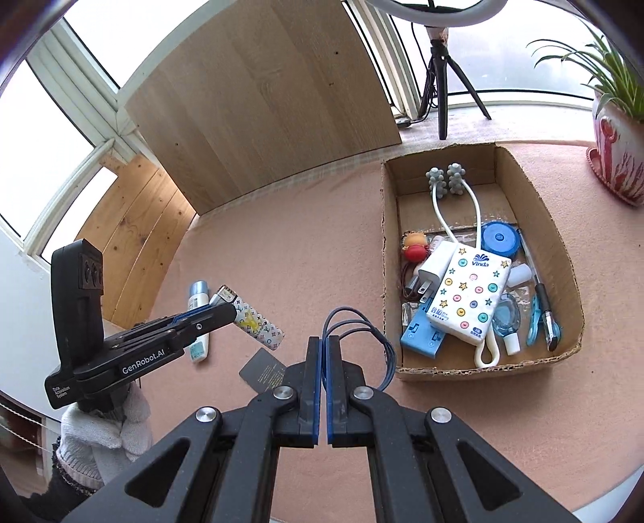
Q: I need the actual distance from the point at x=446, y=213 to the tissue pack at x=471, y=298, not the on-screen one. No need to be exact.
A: 6 inches
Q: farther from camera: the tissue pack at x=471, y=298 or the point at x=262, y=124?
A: the point at x=262, y=124
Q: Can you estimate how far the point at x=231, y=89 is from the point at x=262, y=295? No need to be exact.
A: 16 inches
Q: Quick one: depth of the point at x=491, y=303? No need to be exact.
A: 6 inches
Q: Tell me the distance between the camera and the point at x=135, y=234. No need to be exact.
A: 19 inches
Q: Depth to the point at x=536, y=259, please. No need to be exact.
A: 8 inches
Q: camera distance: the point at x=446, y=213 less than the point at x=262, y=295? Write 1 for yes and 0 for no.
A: 1
